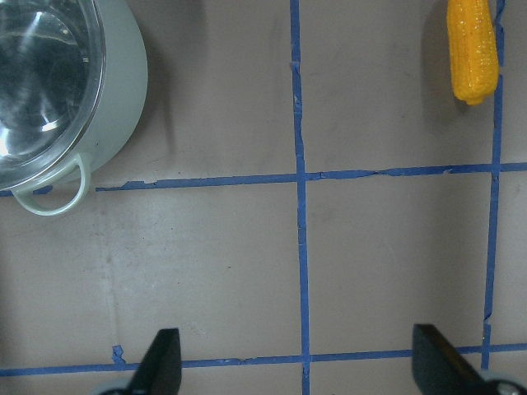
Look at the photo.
Horizontally speaking, is the lid near (52,49) right of the tool tip? Reply YES or NO.
Answer:
NO
Give the along-axis distance from the fingertip plane to the lid near (52,49).
Answer:
Looking down the gripper's axis, the fingertips are behind the lid near (52,49) by 24.4 cm.
